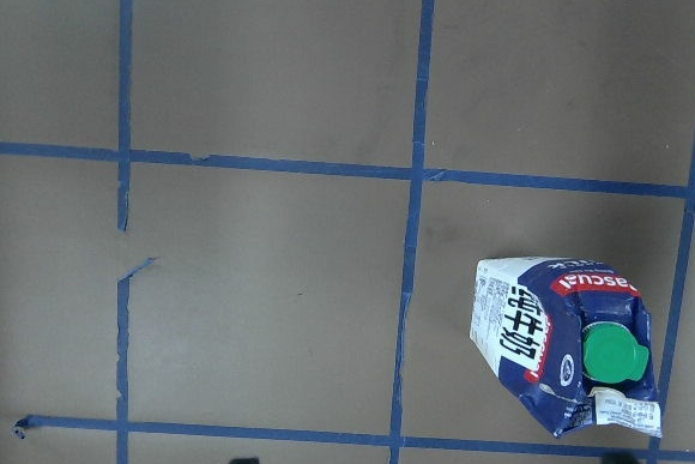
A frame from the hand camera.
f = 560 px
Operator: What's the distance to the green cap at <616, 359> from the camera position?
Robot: 29.7 centimetres
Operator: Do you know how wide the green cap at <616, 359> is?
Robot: 3.5 centimetres
